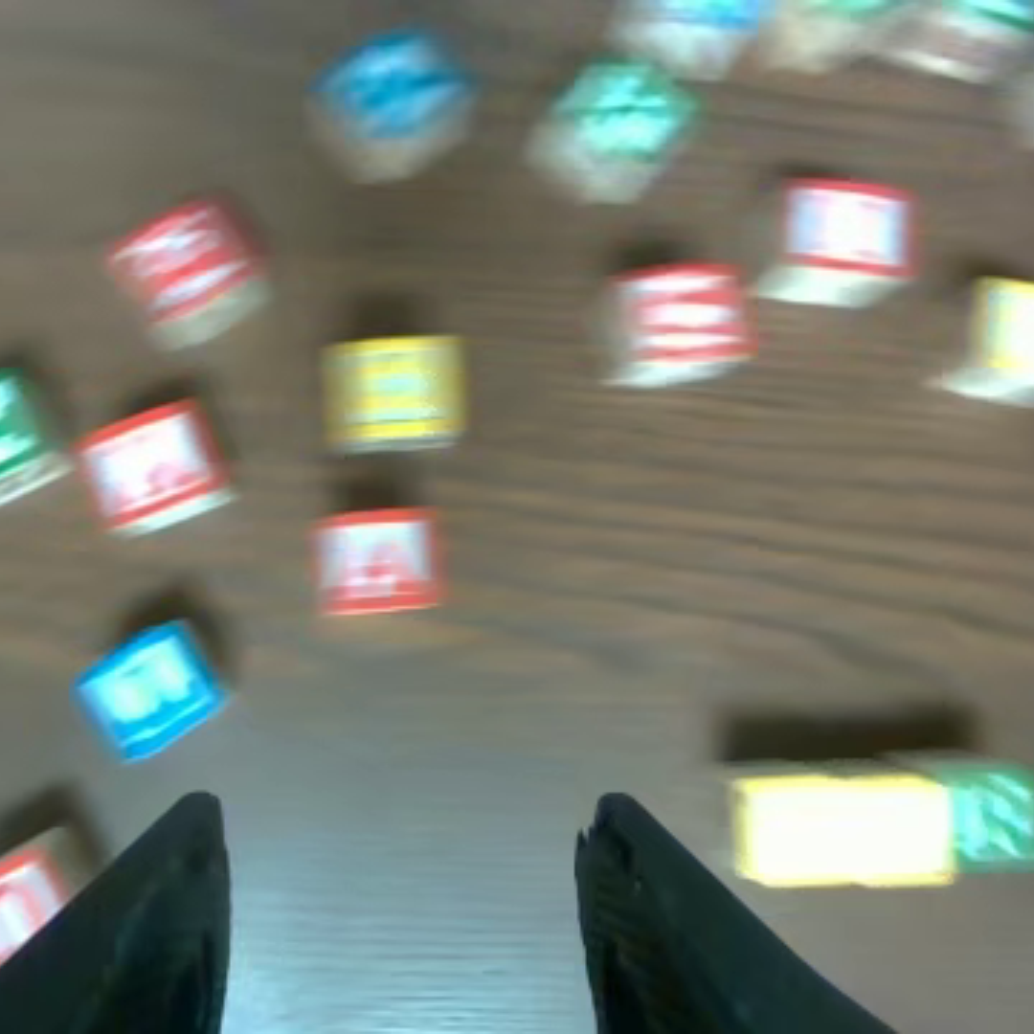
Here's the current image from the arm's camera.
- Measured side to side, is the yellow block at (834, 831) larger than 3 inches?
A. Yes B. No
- B
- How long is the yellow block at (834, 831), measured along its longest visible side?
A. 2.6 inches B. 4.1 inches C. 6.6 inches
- A
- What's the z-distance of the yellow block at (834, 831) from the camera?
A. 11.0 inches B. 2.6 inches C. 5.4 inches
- A
